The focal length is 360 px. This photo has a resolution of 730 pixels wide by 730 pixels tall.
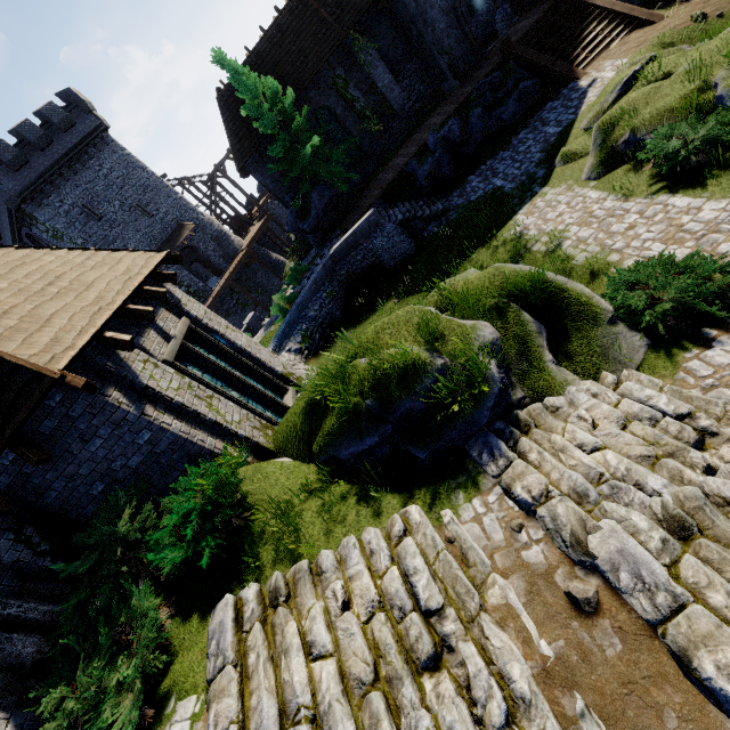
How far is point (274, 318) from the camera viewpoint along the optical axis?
20.9m

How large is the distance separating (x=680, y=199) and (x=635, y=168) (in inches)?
94.6

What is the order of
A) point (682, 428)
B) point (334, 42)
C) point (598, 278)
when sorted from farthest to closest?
1. point (334, 42)
2. point (598, 278)
3. point (682, 428)

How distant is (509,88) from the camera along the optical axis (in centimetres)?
1731

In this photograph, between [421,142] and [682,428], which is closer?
[682,428]

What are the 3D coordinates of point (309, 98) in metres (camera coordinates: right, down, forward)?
(-3.30, -15.88, 21.77)

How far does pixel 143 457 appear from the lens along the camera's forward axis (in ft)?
23.0

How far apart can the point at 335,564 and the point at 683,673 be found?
149 inches

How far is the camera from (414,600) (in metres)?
4.64

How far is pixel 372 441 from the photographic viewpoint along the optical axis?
6551 millimetres

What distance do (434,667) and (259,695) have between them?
196 centimetres

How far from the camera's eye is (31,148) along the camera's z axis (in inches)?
1075

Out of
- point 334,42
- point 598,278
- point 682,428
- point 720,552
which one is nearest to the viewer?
point 720,552

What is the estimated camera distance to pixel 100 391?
6289 mm

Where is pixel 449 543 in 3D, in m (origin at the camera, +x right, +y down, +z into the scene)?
(1.20, 2.52, 5.14)

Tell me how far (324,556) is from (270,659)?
133 centimetres

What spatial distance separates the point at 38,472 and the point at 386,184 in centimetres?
1897

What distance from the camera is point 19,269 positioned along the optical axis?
7945mm

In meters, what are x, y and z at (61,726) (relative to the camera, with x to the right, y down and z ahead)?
(-3.62, 4.30, 4.35)

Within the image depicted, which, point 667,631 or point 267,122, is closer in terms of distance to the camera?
point 667,631

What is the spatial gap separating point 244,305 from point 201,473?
106 ft

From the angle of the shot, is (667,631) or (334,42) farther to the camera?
(334,42)

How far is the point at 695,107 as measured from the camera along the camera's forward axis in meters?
9.45
